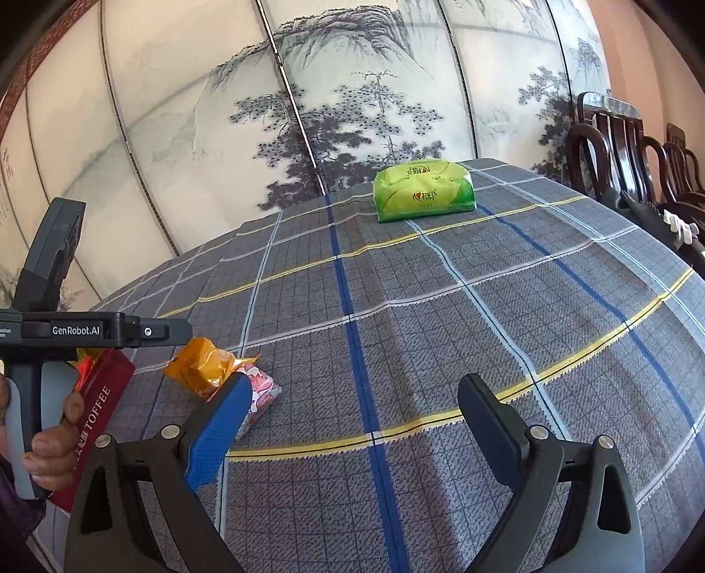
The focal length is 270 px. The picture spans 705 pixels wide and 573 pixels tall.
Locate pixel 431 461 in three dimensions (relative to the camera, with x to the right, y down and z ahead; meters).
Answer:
(0.041, 0.085, 0.120)

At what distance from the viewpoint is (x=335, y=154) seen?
633 mm

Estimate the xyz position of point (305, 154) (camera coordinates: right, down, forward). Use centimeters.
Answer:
(-12.4, -36.8, 61.7)

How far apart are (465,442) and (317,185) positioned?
0.685m

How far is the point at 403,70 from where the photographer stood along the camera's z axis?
524 mm

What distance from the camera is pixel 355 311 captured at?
23.3 centimetres

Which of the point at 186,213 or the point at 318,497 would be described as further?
the point at 186,213

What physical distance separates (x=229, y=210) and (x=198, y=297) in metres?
0.430

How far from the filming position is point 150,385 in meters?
0.226

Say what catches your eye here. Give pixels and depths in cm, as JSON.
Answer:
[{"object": "painted folding screen", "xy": [309, 102], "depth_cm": 53.6}, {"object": "orange packet", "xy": [201, 366], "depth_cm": 17.2}, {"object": "pink snack", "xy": [260, 392], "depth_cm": 16.6}]

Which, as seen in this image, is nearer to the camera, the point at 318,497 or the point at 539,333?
the point at 318,497

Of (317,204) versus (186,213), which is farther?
(186,213)

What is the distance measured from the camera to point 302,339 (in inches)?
8.84

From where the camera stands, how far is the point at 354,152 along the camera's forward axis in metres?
0.639

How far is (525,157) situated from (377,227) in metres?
0.785

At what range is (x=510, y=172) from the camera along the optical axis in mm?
427

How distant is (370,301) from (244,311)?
0.470 feet

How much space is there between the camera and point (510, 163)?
725 millimetres
